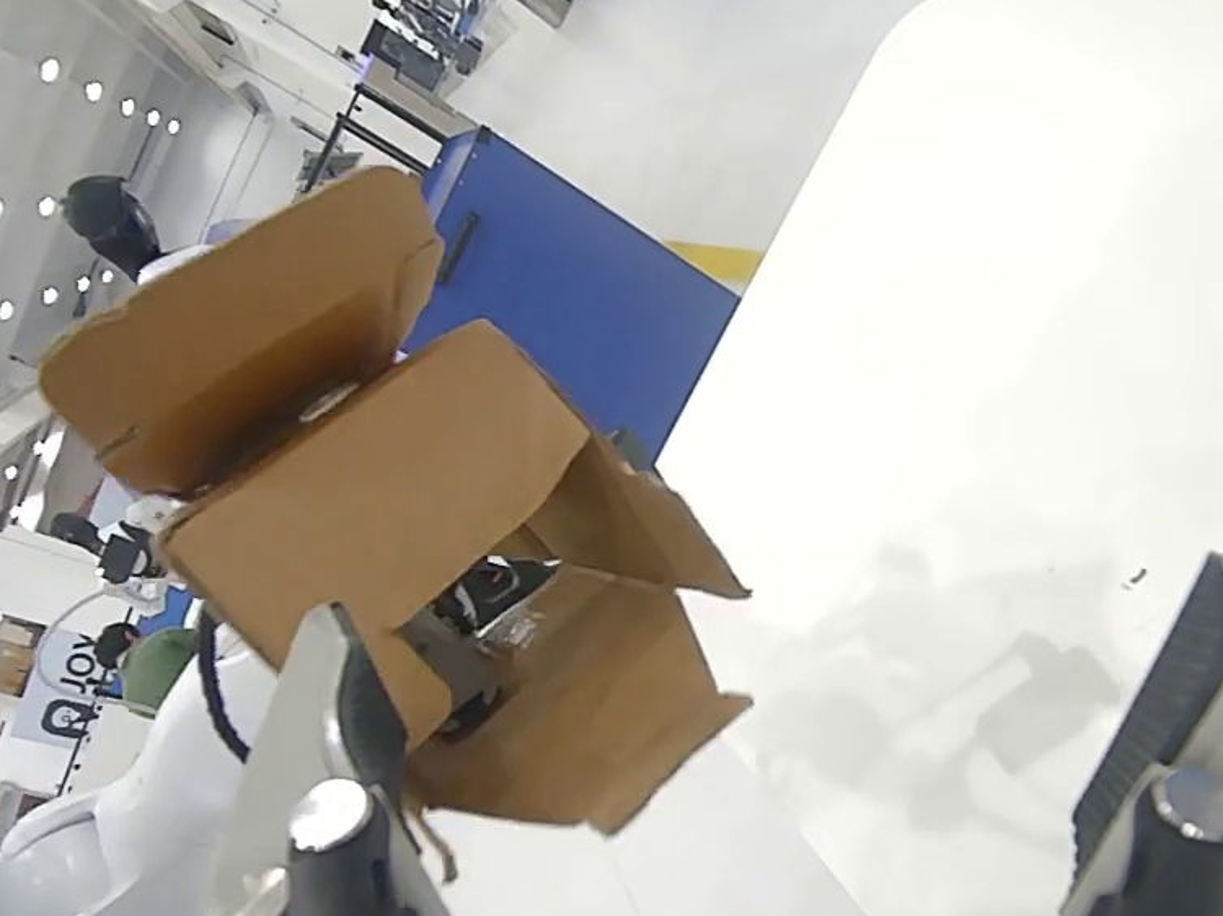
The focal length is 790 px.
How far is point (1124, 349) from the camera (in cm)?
40.0
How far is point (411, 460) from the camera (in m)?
0.172
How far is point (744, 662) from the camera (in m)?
0.529
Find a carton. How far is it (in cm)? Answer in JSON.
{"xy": [250, 388], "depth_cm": 15.4}
